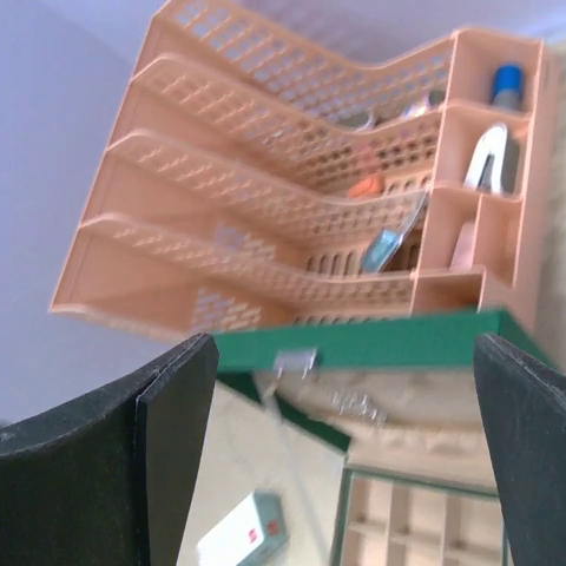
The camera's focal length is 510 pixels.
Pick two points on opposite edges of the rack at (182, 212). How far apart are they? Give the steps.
Actual span: about 41.5 cm
Edges: (102, 159), (545, 209)
Apparent span = sqrt((545 - 102)^2 + (209 - 159)^2) = 446 px
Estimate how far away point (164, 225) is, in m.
0.523
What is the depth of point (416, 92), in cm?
55.0
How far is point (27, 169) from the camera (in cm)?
62.8
